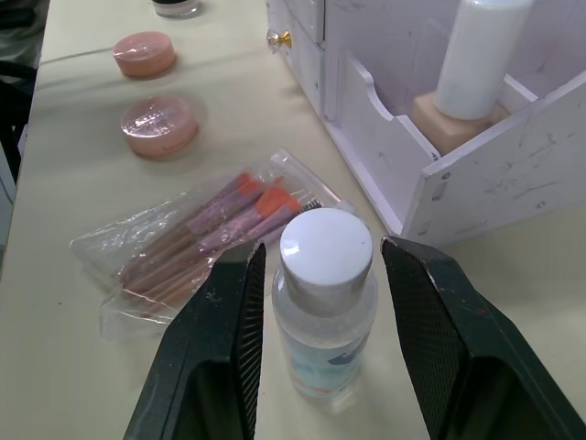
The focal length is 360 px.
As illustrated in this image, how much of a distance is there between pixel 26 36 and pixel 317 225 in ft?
3.43

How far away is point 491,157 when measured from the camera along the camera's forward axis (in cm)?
15.2

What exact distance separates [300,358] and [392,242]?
0.05 m

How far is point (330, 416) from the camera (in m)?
0.15

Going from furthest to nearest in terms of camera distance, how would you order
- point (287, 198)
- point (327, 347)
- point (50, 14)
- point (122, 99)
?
point (50, 14)
point (122, 99)
point (287, 198)
point (327, 347)

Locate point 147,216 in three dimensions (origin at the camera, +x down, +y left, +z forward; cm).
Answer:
(0.0, 9.3, 22.8)

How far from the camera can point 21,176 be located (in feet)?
0.86

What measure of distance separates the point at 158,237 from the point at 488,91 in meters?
0.19

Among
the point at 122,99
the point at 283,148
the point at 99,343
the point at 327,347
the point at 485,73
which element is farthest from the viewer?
the point at 122,99

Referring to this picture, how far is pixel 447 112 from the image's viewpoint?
0.505 feet

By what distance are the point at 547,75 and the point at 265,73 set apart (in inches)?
8.73

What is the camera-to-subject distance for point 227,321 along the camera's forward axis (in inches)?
2.48

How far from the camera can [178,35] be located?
1.247ft

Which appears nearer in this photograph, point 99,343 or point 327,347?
point 327,347

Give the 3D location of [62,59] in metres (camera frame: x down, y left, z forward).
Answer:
(-0.161, 0.237, 0.364)

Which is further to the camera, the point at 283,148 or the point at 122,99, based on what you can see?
the point at 122,99

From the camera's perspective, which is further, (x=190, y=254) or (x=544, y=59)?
(x=544, y=59)

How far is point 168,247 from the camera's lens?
0.20 m

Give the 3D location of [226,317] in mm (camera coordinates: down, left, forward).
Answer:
(18, 12, 64)

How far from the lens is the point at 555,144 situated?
15.8 cm

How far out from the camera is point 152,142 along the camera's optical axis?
0.26m

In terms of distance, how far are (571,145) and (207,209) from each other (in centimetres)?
19.3

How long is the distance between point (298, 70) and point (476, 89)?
0.582 feet
